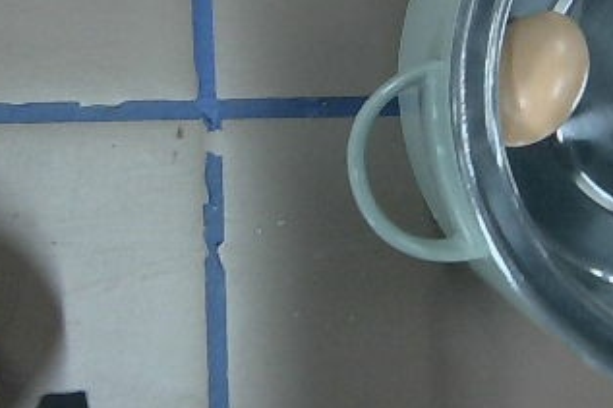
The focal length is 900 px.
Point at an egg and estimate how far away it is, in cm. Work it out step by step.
Position in the image: (542, 76)
Opposite edges: (543, 12), (543, 138)
Size in pixels = 138 − 12 = 126 px
Real size ≈ 5.2 cm
Distance = focal length × real size ÷ size in pixels = 900 × 5.2 ÷ 126 = 37.1 cm
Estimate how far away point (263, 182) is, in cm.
43.9
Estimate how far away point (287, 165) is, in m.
0.438
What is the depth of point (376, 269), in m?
0.440
